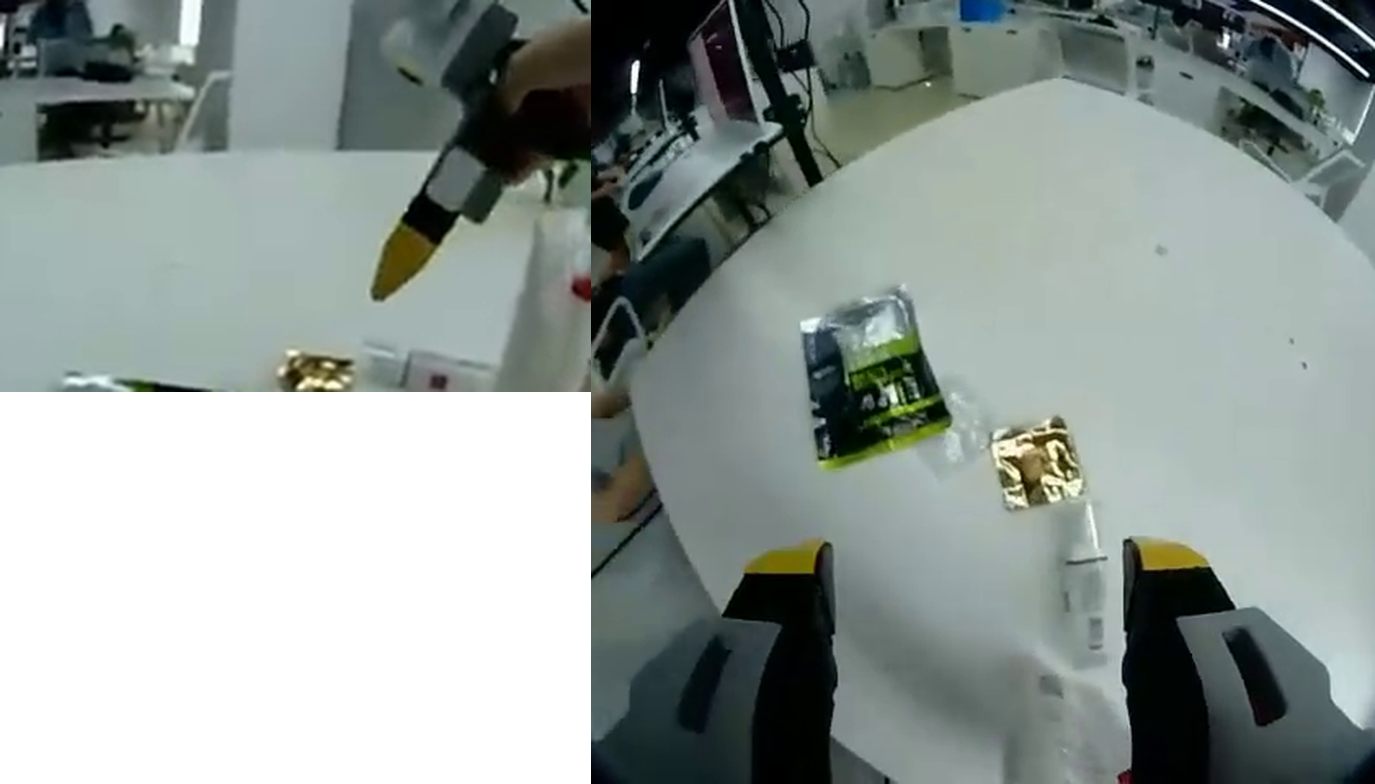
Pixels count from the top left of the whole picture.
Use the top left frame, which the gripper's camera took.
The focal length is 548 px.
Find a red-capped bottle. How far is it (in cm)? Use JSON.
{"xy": [586, 276], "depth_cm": 37.8}
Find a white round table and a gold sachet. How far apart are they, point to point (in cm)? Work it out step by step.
White round table: at (233, 240), depth: about 75.2 cm
Gold sachet: at (314, 374), depth: about 47.0 cm
Difference across the image: about 15.9 cm
Depth difference = 75.2 - 47.0 = 28.2 cm
Total distance = sqrt(difference across the image^2 + depth difference^2) = sqrt(15.9^2 + 28.2^2) = 32.4 cm
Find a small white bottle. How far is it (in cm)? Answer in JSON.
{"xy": [429, 377], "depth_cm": 44.9}
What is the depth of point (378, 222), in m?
0.883
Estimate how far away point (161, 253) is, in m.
0.692
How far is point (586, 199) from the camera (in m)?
1.036
